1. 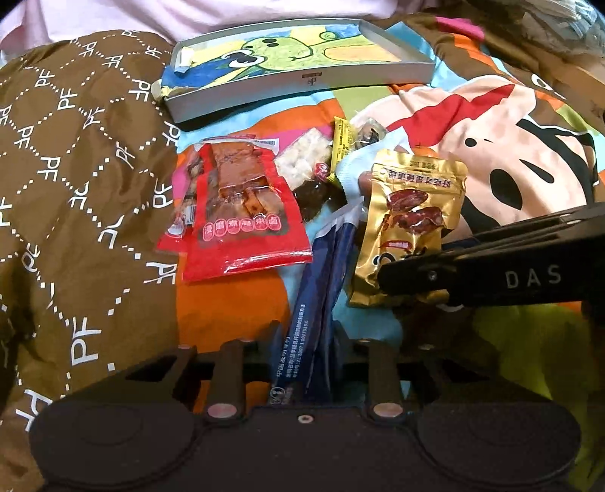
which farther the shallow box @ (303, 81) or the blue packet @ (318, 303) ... shallow box
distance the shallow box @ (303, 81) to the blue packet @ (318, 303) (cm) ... 26
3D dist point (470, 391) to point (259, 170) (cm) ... 19
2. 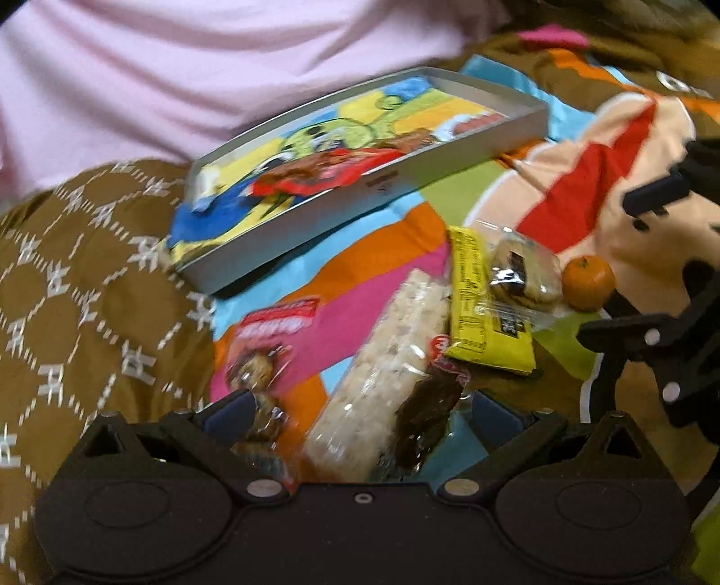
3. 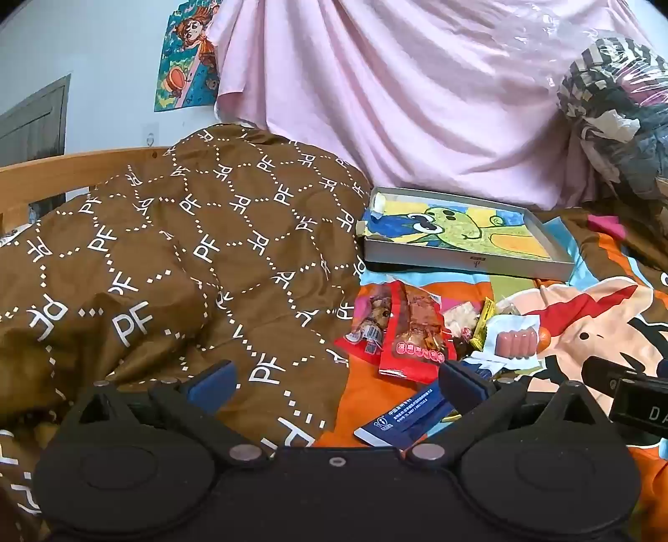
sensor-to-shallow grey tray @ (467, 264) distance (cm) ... 43
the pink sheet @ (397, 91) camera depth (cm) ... 59
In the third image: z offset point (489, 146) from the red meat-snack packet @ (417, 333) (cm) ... 29
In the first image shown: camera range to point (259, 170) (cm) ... 20
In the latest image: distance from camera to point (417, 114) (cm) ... 61
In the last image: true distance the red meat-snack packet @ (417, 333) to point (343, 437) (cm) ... 14
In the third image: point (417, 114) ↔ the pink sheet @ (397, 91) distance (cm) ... 7
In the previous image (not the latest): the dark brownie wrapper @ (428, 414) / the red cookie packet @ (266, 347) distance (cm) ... 11
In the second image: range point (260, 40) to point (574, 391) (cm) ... 54
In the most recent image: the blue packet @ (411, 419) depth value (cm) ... 22
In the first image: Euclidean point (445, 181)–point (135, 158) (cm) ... 28
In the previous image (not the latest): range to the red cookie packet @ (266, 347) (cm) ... 20
